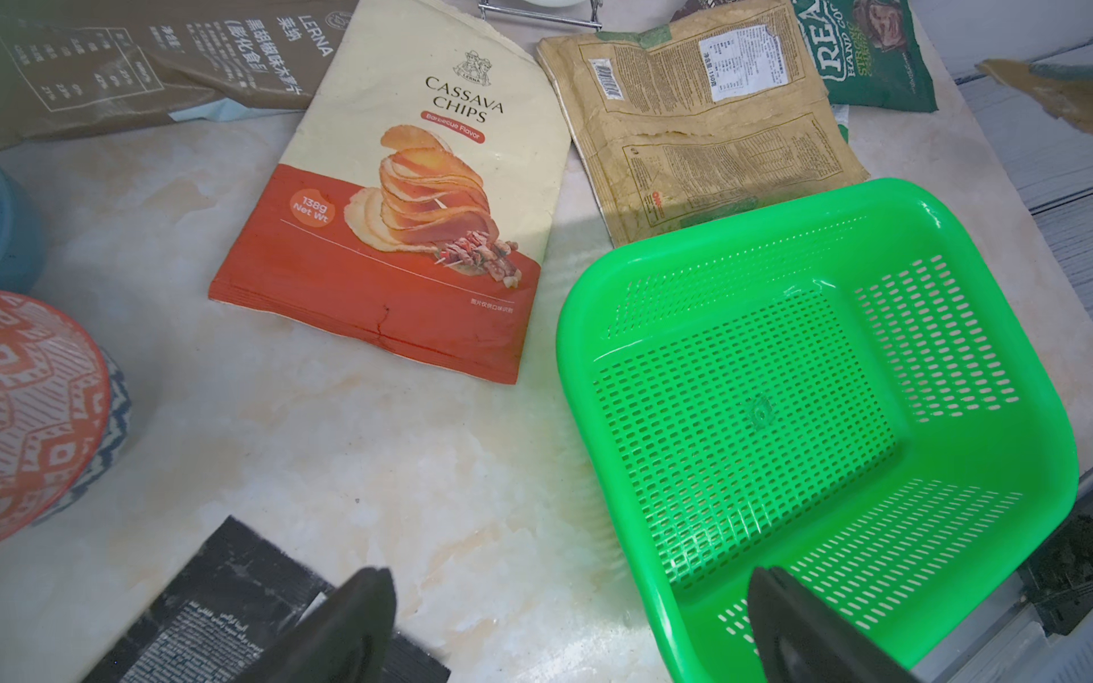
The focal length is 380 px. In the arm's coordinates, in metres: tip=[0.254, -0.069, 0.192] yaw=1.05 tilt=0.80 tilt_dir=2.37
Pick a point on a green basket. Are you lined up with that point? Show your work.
Green basket: at (817, 406)
Spot straight below the gripper: (494, 519)
Error right in the picture ≈ 0.285 m
Error up in the picture ≈ 0.085 m
Picture right, in the arm's axes = (cos(yaw), sin(yaw)) = (cos(1.05), sin(1.05)) = (0.498, 0.867)
Picture up, in the arm's axes = (-sin(yaw), cos(yaw)) = (-0.867, 0.498)
Move = error right × picture right + error up × picture up = 0.285 × (0.498, 0.867) + 0.085 × (-0.867, 0.498) = (0.068, 0.289) m
Goal = tip + move = (0.254, -0.069) + (0.068, 0.289) = (0.322, 0.220) m
Distance to move = √(0.068² + 0.289²) = 0.297 m
Lined up (within 0.02 m)? 0.297 ≥ 0.02, so no
